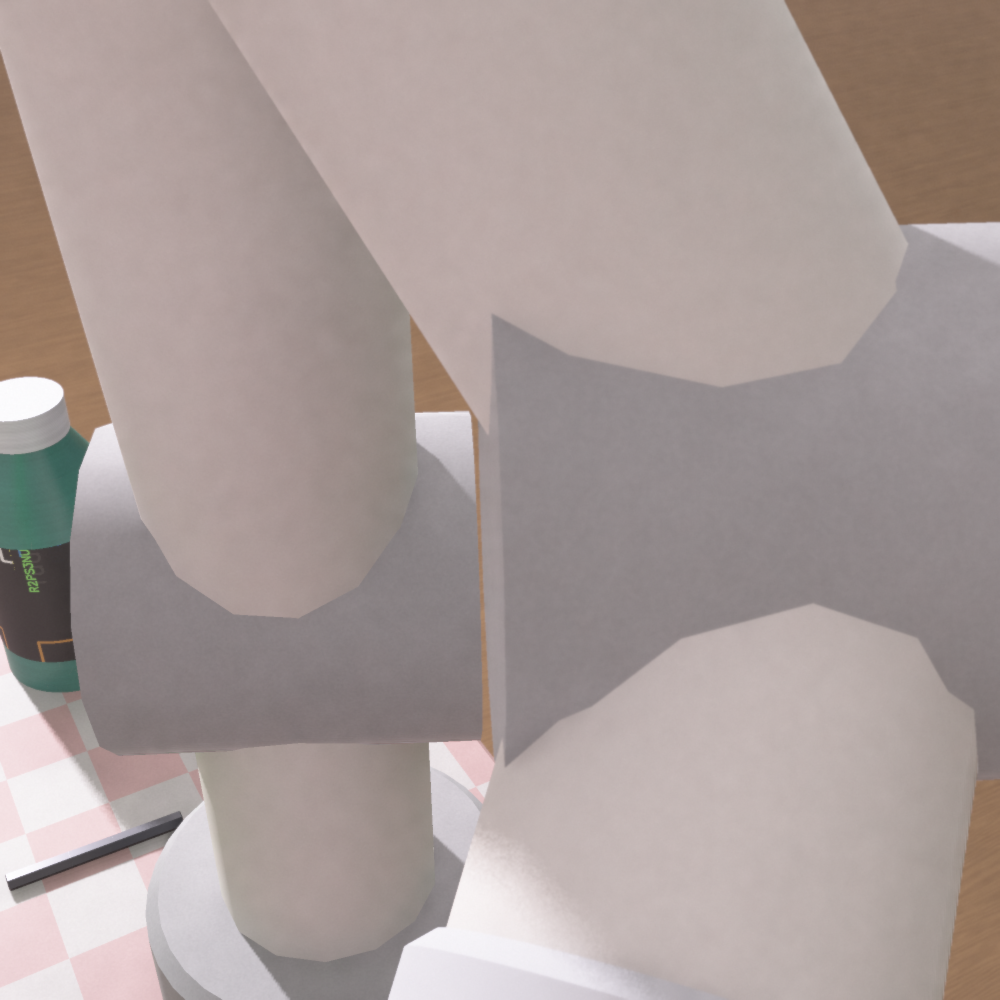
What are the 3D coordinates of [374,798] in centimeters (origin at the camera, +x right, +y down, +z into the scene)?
(-3.1, 7.4, 32.6)

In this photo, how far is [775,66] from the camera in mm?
151

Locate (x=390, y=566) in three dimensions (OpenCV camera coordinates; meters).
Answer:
(-0.023, 0.014, 0.280)

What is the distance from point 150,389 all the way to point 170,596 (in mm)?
61

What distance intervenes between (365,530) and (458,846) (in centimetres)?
15.0

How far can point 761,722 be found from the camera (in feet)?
0.481

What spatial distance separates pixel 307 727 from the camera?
29.5cm

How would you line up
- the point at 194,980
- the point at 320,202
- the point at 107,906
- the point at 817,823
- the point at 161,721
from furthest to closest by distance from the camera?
the point at 107,906 > the point at 194,980 > the point at 161,721 > the point at 320,202 > the point at 817,823

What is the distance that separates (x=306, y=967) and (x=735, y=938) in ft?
0.786

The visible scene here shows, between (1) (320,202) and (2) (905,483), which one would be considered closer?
(2) (905,483)

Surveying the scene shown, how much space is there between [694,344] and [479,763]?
12.98 inches

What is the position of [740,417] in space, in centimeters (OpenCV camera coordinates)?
(2.8, -0.9, 15.1)

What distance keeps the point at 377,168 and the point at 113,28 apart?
0.169ft

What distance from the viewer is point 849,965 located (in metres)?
0.139

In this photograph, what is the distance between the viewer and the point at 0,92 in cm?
392.3

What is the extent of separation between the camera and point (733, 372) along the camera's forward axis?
15.2 cm

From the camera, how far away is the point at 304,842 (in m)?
0.326

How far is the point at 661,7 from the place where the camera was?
14.2cm

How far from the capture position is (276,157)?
0.646 feet

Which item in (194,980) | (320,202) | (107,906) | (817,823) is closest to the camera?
(817,823)

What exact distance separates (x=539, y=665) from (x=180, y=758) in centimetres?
33.9

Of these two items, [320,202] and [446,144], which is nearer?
[446,144]
